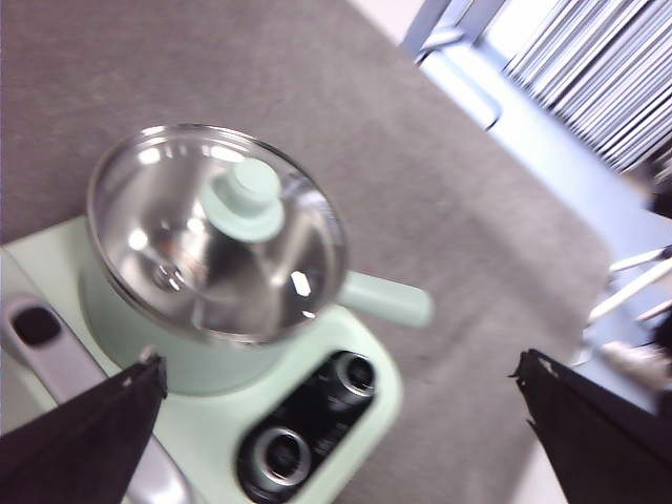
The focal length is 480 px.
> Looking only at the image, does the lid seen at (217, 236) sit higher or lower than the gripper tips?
Higher
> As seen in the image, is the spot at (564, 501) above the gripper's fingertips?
No
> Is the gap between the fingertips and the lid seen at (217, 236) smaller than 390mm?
Yes
